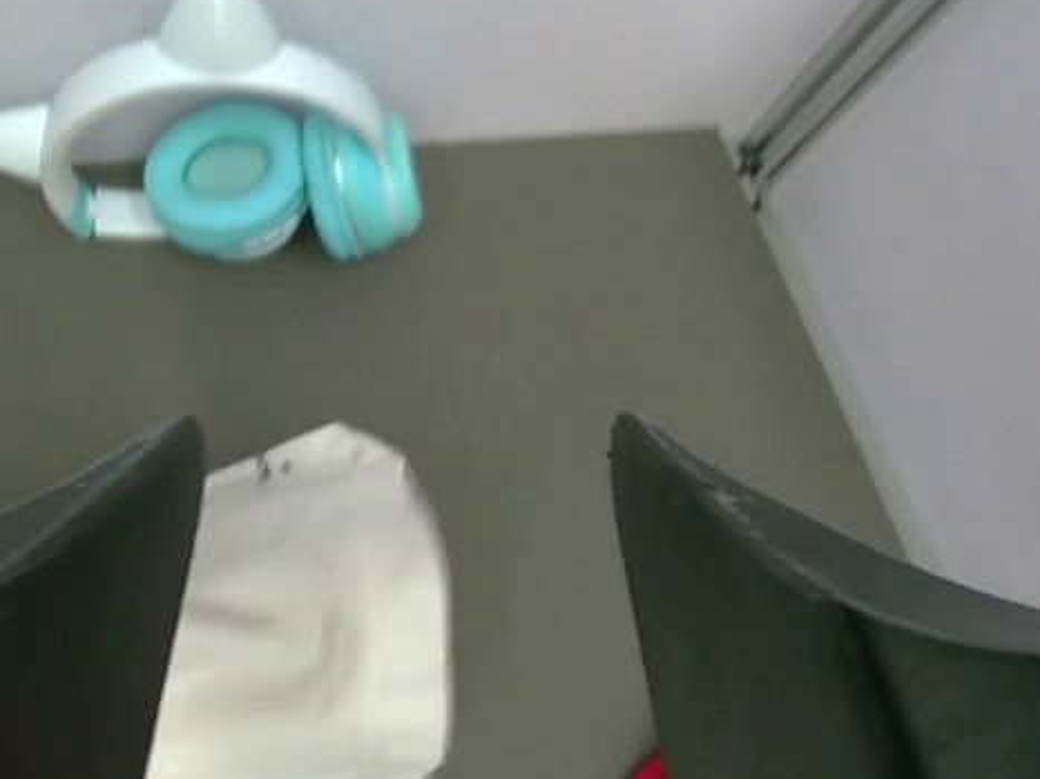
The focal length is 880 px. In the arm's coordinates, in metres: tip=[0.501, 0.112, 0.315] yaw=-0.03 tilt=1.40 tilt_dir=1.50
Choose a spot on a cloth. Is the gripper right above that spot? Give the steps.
Cloth: at (306, 677)
Going straight down, the gripper lands at: (283, 666)
Gap right in the image ~ 0.010 m
Gap up in the image ~ -0.005 m
Image right, in the arm's axes = (cos(yaw), sin(yaw)) = (cos(-0.03), sin(-0.03)) = (1.000, -0.030)
Image up, in the arm's axes = (-sin(yaw), cos(yaw)) = (0.030, 1.000)
Move = gap right * image right + gap up * image up = 0.010 * (1.000, -0.030) + (-0.005) * (0.030, 1.000) = (0.010, -0.005) m
Goal = tip + move = (0.501, 0.112) + (0.010, -0.005) = (0.511, 0.107) m
Length of the move = sqrt(0.010**2 + (-0.005)**2) = 0.011 m
Lined up (within 0.02 m)? 0.011 < 0.02, so yes
